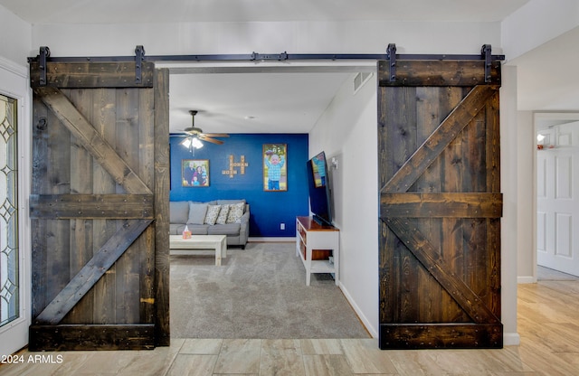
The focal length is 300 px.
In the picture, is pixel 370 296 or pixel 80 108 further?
pixel 370 296

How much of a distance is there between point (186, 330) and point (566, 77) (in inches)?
155

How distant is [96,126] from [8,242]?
39.3 inches

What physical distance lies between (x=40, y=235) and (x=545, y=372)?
11.4 feet

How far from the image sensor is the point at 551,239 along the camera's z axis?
4.28 metres

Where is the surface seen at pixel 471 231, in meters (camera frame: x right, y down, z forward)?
(1.31, 0.31, 2.12)

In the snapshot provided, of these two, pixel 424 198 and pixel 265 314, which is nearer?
pixel 424 198

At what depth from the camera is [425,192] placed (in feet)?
6.87

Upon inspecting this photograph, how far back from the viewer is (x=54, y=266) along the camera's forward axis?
211 centimetres

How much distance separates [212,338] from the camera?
236 centimetres

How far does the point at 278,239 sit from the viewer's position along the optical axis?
6785mm

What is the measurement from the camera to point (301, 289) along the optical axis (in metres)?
3.62

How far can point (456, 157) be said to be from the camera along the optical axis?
2.12 metres

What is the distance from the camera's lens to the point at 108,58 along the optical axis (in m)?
2.11

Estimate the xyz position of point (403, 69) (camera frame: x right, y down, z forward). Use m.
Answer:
(0.82, -0.85, 2.11)

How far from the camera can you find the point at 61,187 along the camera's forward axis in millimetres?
2117

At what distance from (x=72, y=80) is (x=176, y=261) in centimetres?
346

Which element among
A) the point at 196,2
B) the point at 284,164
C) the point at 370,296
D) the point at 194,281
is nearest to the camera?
the point at 196,2

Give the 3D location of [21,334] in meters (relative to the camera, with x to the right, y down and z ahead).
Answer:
(-1.86, 1.02, 2.05)

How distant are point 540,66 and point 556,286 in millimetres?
2827

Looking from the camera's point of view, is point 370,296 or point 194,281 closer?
point 370,296

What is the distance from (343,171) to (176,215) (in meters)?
4.16

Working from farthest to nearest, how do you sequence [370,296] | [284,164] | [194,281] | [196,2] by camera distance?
[284,164] > [194,281] > [370,296] > [196,2]
